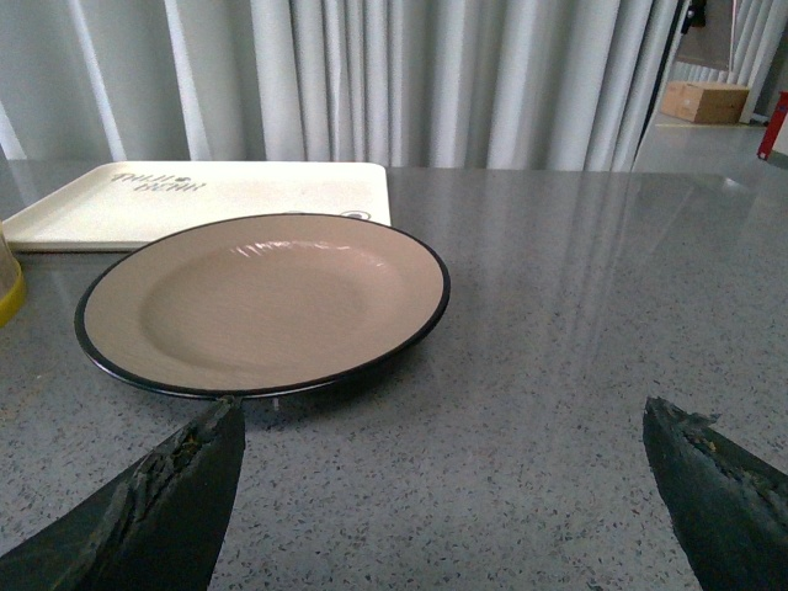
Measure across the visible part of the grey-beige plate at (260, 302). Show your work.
True size: about 21.0 cm
Edges: (76, 321), (450, 291)
Apparent size = sqrt((450 - 76)^2 + (321 - 291)^2) = 375 px
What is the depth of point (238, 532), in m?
0.212
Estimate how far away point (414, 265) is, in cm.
34.0
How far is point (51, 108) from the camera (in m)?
0.713
